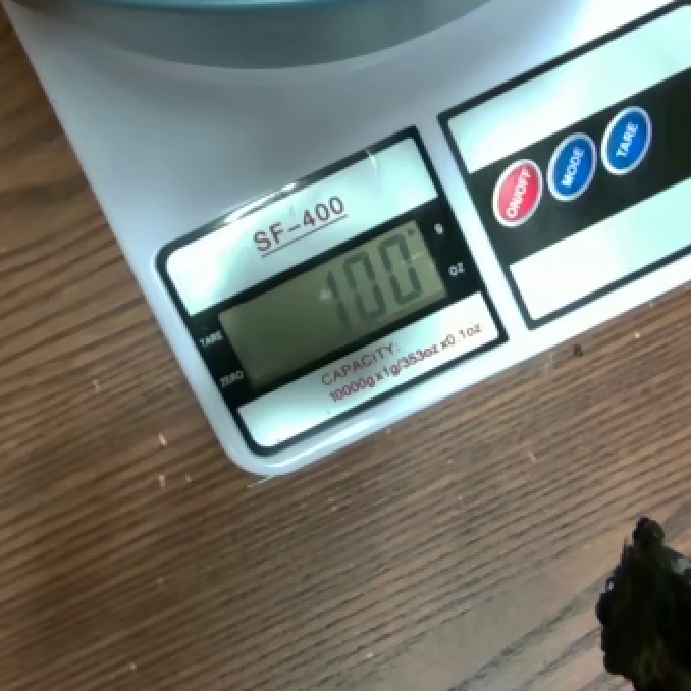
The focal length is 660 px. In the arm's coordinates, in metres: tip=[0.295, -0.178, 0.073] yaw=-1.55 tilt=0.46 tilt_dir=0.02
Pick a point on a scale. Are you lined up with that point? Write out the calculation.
Scale: at (402, 208)
Where the gripper would land: (309, 469)
Offset right in the image: about 0.022 m
Offset up in the image: about 0.066 m
Image right, in the arm's axes = (cos(yaw), sin(yaw)) = (cos(-1.55), sin(-1.55)) = (0.021, -1.000)
Image up, in the arm's axes = (-sin(yaw), cos(yaw)) = (1.000, 0.021)
Move = offset right * image right + offset up * image up = 0.022 * (0.021, -1.000) + 0.066 * (1.000, 0.021) = (0.066, -0.021) m
New position = tip + move = (0.295, -0.178) + (0.066, -0.021) = (0.361, -0.199) m
Length of the move = sqrt(0.066^2 + (-0.021)^2) = 0.069 m
Lined up (within 0.02 m)? 0.069 >= 0.02, so no
